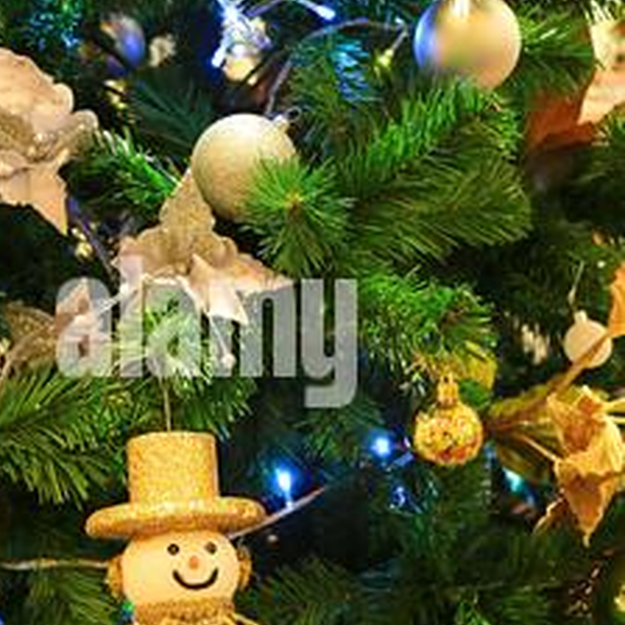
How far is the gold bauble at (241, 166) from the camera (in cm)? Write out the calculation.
Endpoints: (277, 120), (205, 201)
Actual size ≈ 5.2 cm
Apparent size = √((277 - 205)² + (201 - 120)²) = 108 px
Focal length ≈ 1210 px
Depth = focal length · actual size / apparent size = 1210 · 5.2 / 108 = 58.3 cm
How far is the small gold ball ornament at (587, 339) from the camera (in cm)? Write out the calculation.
Endpoints: (583, 310), (583, 369)
Actual size ≈ 3.2 cm
Apparent size = 369 - 310 = 59 px
Depth = focal length · actual size / apparent size = 1210 · 3.2 / 59 = 65.6 cm
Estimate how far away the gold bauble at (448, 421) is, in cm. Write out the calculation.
Endpoints: (449, 375), (448, 468)
Actual size ≈ 4.5 cm
Apparent size = √((449 - 448)² + (468 - 375)²) = 93 px
Depth = focal length · actual size / apparent size = 1210 · 4.5 / 93 = 58.5 cm
